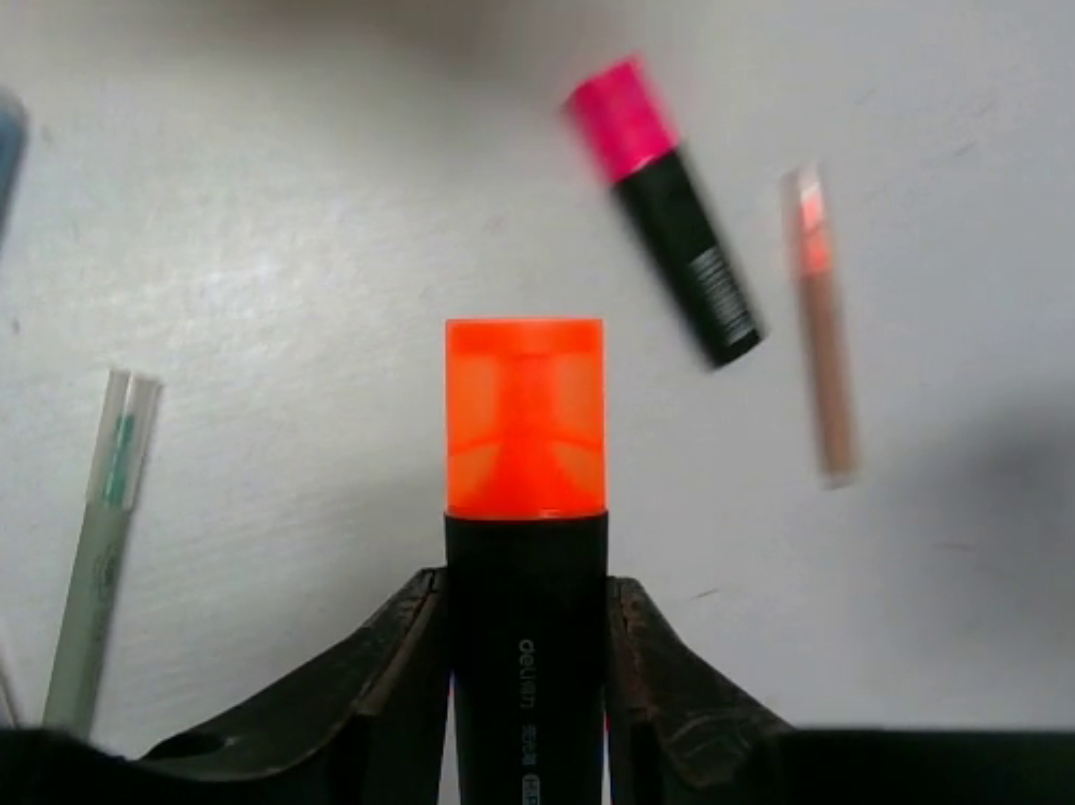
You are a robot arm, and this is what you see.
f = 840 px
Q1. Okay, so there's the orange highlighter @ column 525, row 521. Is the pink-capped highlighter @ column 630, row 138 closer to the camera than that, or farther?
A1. Farther.

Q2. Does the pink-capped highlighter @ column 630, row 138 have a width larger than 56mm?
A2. No.

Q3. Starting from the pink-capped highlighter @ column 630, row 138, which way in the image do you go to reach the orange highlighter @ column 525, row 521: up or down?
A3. Down.

